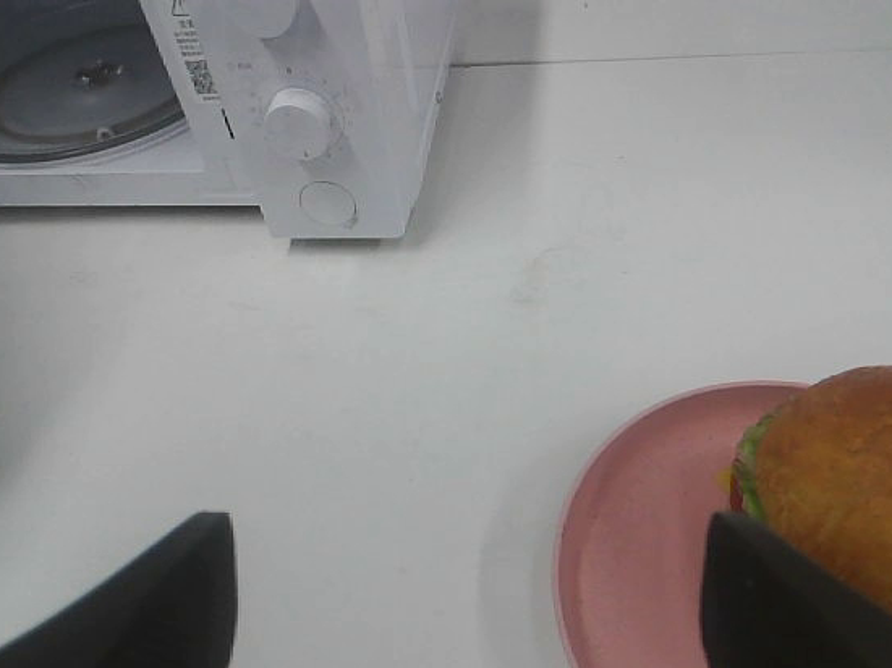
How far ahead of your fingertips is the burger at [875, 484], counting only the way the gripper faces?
About 12 cm along the axis.

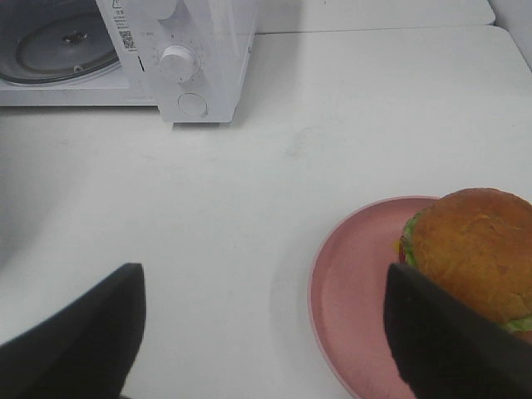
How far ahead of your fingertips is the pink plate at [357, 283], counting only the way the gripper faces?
About 22 cm along the axis.

